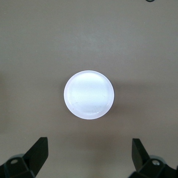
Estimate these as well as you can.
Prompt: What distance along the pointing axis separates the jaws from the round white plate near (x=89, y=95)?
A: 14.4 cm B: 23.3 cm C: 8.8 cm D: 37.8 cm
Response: D

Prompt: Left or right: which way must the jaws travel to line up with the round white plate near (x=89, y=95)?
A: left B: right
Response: A

